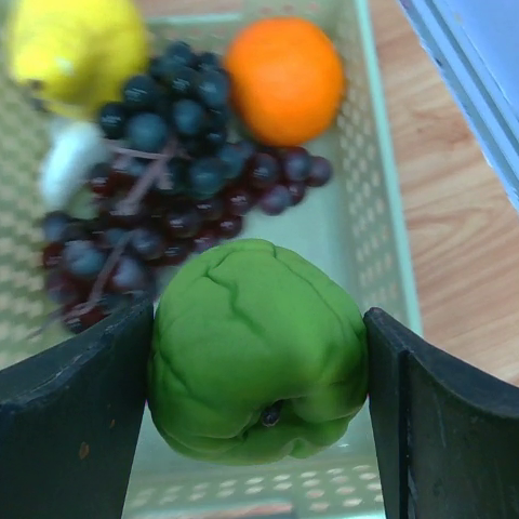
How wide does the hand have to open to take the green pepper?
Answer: roughly 0.058 m
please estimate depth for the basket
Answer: roughly 0.298 m
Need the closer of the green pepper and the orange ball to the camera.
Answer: the green pepper
